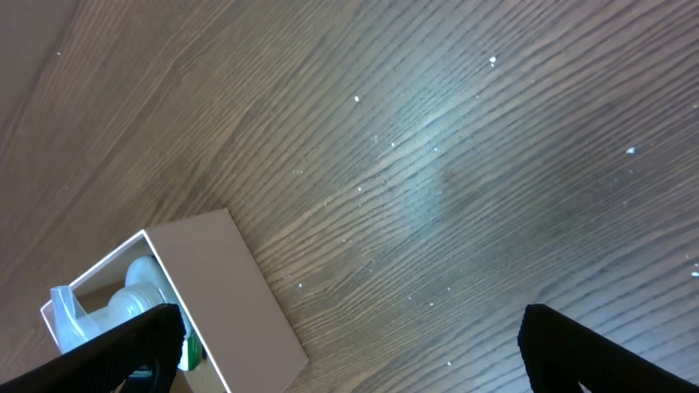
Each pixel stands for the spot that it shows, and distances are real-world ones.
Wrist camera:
est. distance the spot at <462, 334> to the spot at <16, 146> ... 642 millimeters
proximity winner the spot at <16, 146> vs the spot at <462, 334> ... the spot at <462, 334>
the spot at <249, 328> depth ... 330 millimeters
closer: the spot at <192, 42> or the spot at <672, 129> ... the spot at <672, 129>
the spot at <192, 42> ↔ the spot at <688, 201> distance ... 452 millimeters
the spot at <438, 221> range from camera ... 305 millimeters
the spot at <438, 221> / the spot at <672, 129> distance ... 172 millimeters
